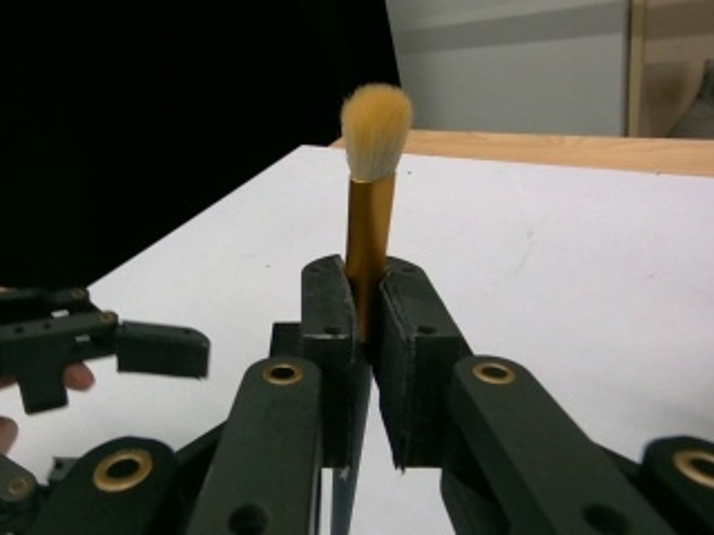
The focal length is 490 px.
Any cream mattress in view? No.
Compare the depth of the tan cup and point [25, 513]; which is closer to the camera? Tan cup not found.
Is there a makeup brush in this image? Yes.
